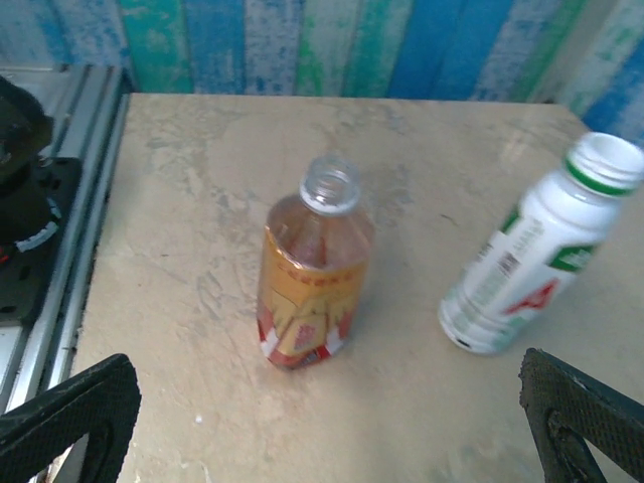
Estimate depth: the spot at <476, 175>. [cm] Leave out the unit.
51.7
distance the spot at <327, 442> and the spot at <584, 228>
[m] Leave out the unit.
0.222
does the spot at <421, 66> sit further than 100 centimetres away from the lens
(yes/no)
No
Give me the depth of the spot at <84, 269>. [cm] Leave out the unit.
35.5
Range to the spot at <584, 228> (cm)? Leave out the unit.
23.2
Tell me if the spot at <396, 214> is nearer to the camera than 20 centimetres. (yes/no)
No
